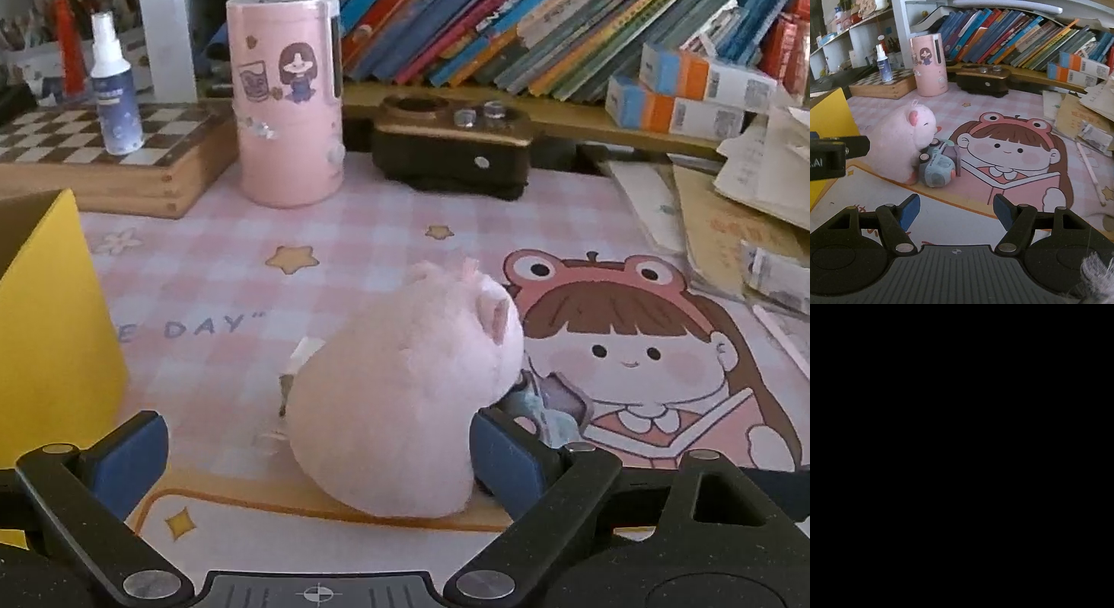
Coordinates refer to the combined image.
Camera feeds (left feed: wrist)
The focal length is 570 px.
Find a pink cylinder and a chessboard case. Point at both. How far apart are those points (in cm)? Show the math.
Pink cylinder: at (287, 107), depth ≈ 40.0 cm
Chessboard case: at (89, 152), depth ≈ 45.3 cm
Gap in the image plane ≈ 17.6 cm
Depth gap = 45.3 - 40.0 = 5.3 cm
Distance = √(gap in the image plane² + depth gap²) = √(17.6² + 5.3²) = 18.4 cm
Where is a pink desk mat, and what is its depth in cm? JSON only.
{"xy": [205, 305], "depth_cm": 35.5}
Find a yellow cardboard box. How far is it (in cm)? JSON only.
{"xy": [13, 333], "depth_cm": 18.3}
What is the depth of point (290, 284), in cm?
37.0
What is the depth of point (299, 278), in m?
0.374
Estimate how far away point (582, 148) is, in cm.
51.2
